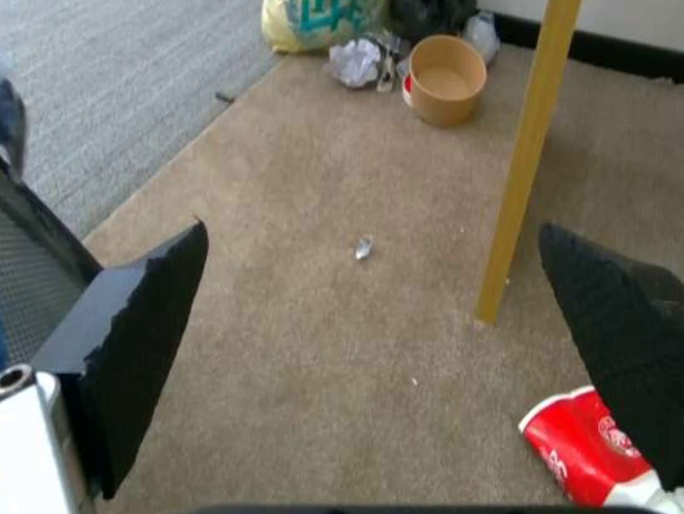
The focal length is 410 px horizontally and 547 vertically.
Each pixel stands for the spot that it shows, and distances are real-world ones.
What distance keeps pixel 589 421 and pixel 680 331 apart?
379 mm

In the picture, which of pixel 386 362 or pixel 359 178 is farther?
pixel 359 178

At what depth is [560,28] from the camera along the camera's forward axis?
31.4cm

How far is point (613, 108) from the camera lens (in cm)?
76.8

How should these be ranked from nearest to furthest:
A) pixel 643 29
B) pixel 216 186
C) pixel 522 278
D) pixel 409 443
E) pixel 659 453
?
pixel 659 453
pixel 409 443
pixel 522 278
pixel 216 186
pixel 643 29

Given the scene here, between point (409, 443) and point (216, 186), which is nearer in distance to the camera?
point (409, 443)

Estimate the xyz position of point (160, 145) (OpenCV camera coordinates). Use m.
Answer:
(-0.337, -0.154, 0.742)

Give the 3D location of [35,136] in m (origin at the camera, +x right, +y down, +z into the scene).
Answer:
(-0.595, -0.175, 0.774)

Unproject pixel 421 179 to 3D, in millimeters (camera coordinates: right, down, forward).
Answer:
(130, -96, 663)

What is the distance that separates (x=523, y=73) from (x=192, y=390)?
0.798 m

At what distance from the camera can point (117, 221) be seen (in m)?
0.626

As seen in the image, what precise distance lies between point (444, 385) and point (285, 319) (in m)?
0.201

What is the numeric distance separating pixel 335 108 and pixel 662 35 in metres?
0.670

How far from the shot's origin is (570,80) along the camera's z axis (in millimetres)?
838

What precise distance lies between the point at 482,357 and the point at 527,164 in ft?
0.591

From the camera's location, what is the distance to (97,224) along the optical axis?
62.8 centimetres

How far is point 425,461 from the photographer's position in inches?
16.22

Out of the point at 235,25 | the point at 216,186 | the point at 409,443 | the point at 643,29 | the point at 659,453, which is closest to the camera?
the point at 659,453

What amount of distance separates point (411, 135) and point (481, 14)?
30.2 cm

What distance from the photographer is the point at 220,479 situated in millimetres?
408

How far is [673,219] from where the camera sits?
1.945ft

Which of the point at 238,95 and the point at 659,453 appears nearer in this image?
the point at 659,453

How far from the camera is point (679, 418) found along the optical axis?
74mm
